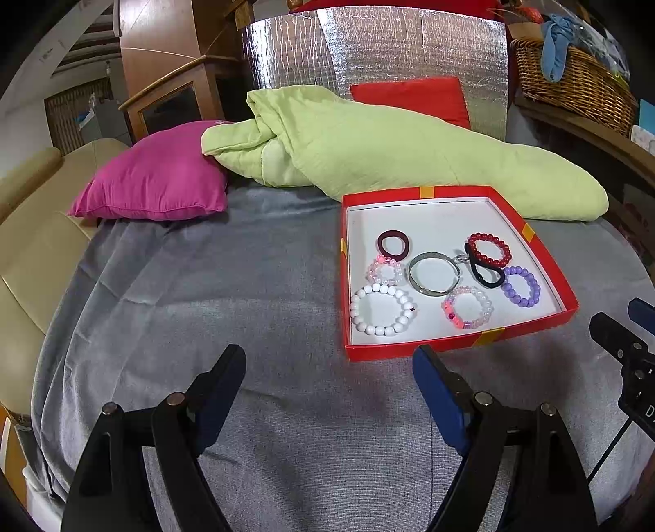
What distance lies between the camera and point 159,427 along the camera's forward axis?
0.054m

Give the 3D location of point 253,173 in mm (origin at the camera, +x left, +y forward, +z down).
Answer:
(134, 411, -194)

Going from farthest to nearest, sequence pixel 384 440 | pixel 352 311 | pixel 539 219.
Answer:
1. pixel 539 219
2. pixel 352 311
3. pixel 384 440

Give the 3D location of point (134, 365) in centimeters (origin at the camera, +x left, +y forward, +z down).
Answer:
(24.8, 23.9, 10.9)

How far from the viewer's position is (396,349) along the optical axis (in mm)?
206

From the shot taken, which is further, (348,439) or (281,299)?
(281,299)

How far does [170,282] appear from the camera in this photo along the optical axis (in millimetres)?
350

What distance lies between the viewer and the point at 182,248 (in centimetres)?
42.8

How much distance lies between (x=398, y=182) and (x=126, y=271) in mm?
529

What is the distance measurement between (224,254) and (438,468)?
0.397m

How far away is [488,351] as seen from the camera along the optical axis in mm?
199

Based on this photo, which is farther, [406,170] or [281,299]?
[406,170]

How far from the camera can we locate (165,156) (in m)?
0.401

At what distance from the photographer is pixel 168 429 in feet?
0.176

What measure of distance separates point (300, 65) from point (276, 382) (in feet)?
3.280

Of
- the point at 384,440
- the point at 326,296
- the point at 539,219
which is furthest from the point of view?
the point at 539,219

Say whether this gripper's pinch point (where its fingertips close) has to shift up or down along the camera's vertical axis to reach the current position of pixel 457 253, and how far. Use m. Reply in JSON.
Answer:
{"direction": "up", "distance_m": 0.070}

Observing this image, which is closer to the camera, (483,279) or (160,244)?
(483,279)

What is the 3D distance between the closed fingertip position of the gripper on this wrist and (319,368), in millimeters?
101

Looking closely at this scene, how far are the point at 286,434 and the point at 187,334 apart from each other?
6.91 inches

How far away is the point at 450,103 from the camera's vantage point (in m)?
0.636

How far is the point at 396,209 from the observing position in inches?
14.90

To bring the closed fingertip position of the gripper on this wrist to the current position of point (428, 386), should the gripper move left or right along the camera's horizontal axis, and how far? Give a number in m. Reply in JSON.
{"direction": "right", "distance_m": 0.043}

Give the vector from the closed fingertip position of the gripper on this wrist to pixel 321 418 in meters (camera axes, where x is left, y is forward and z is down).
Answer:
(0.004, 0.055, 0.078)

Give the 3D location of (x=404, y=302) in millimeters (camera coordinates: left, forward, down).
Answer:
(-79, 252, 22)

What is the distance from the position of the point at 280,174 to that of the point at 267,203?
0.256 ft

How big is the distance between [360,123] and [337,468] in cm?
44.1
